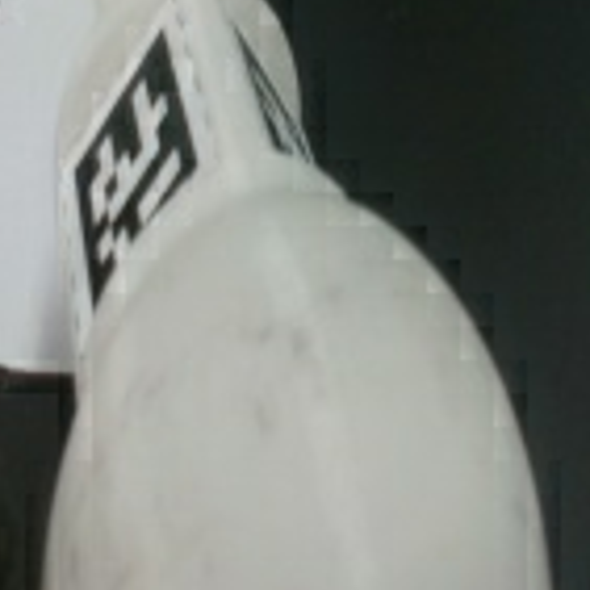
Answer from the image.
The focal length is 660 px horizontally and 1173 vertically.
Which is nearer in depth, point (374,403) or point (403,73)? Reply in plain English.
Out of point (374,403) and point (403,73), closest to the camera is point (374,403).
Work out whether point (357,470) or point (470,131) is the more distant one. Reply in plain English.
From the camera's viewpoint, the farther of point (357,470) and point (470,131) is point (470,131).
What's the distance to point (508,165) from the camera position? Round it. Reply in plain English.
Measured from the camera, point (508,165) is 14 cm away.
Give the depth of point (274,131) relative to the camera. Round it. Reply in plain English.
Point (274,131) has a depth from the camera of 10 cm.
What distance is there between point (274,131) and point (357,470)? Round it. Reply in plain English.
Point (274,131) and point (357,470) are 4 cm apart.
